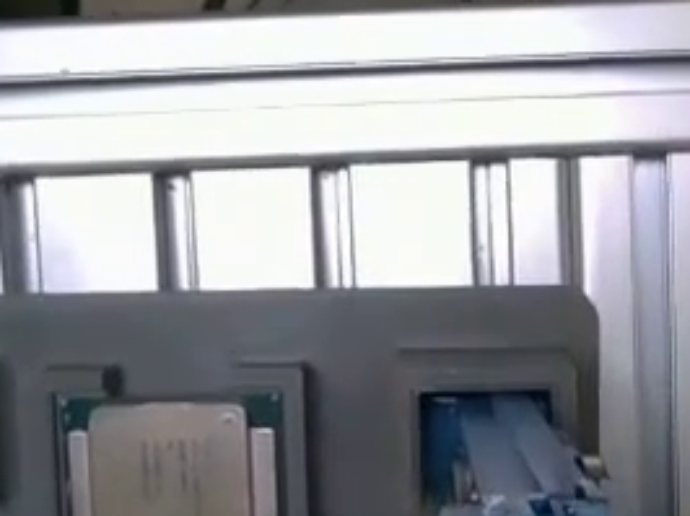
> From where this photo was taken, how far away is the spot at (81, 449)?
Approximately 25.2cm.
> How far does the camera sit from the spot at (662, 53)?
Close to 25.6cm.
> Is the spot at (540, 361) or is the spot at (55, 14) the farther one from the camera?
Farther: the spot at (55, 14)
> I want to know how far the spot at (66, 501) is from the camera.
Roughly 25.4cm from the viewpoint.
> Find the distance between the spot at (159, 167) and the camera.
Maybe 27.0cm.
